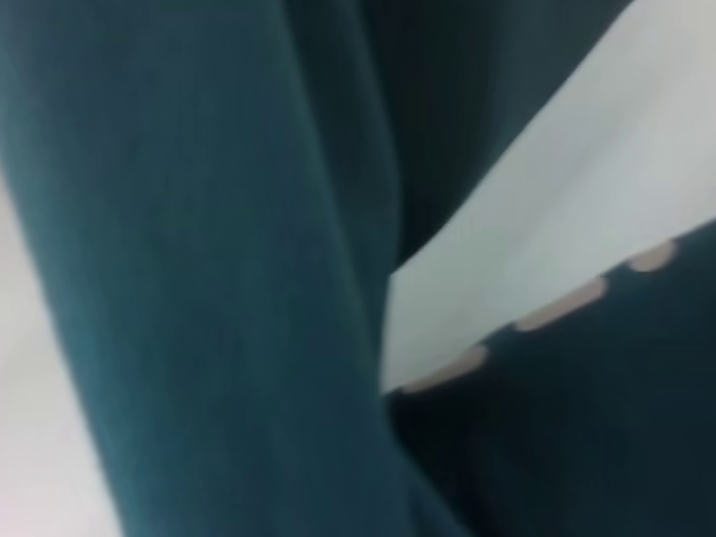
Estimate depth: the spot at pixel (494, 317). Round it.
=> The camera is 0.33 m from the spot at pixel (494, 317).
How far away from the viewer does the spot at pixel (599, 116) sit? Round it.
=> The spot at pixel (599, 116) sits about 0.38 m away.
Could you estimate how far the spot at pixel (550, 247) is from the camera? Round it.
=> 0.34 m.
